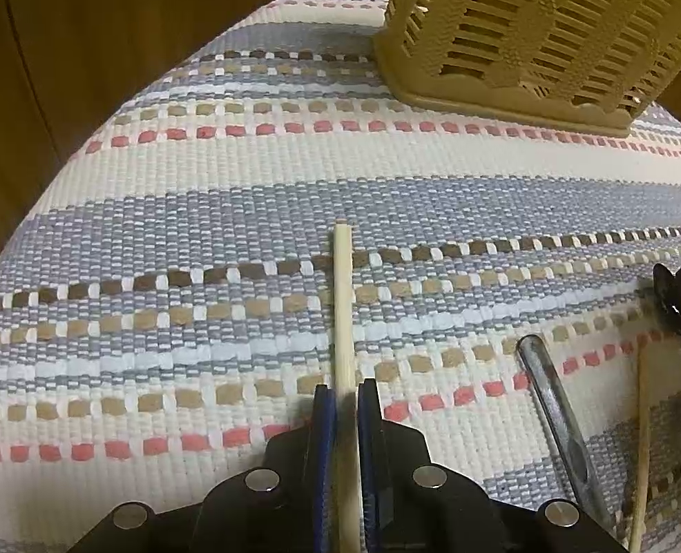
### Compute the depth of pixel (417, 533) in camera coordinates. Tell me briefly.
It's about 6.7 centimeters away.

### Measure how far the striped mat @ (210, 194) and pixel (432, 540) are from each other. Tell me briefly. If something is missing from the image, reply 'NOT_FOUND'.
14.1 centimeters or so.

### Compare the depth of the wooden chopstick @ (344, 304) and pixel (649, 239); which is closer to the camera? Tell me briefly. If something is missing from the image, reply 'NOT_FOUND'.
The wooden chopstick @ (344, 304) is nearer the lens.

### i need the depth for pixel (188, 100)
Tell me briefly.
17.9 centimeters from the camera.

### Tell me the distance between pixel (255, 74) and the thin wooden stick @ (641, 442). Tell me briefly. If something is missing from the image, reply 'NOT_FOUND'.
About 25.1 centimeters, straight-line.

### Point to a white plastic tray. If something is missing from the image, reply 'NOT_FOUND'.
NOT_FOUND

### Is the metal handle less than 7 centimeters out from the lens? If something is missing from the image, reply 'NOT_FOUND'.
no

